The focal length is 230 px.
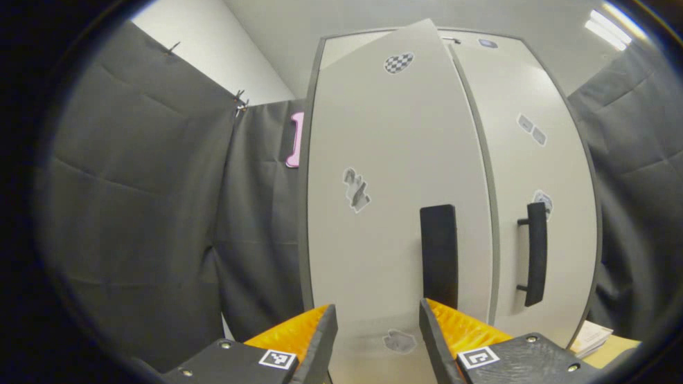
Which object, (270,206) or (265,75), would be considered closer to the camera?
(270,206)

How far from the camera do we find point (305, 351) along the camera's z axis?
0.082m

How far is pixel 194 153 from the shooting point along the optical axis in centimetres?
83.5

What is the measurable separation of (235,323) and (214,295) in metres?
0.172

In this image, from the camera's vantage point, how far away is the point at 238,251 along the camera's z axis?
2.758ft

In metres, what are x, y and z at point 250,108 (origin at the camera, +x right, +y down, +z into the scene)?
(-0.543, -0.538, 1.120)

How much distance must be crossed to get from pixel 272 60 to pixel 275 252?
2.345 meters

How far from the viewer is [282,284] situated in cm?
79.4

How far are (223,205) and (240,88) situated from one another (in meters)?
1.318

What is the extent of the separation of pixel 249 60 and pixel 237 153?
143.8cm

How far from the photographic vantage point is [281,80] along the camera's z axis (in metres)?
2.307

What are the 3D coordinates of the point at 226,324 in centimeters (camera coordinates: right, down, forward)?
(-55.6, 66.9, 73.0)

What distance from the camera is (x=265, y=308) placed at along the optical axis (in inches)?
30.22

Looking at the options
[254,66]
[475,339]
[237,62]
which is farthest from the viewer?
[254,66]

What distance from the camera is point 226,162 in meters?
0.996

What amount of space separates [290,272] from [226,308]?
1.287ft

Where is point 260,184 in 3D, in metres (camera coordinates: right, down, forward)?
(-0.362, -0.038, 0.942)

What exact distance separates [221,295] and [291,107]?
110.1 cm

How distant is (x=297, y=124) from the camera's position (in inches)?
41.15

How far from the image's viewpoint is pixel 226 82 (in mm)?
1397

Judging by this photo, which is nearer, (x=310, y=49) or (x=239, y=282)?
(x=239, y=282)

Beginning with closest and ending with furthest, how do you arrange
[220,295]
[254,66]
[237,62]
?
[220,295] < [237,62] < [254,66]

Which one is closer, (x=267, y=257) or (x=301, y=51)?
(x=267, y=257)
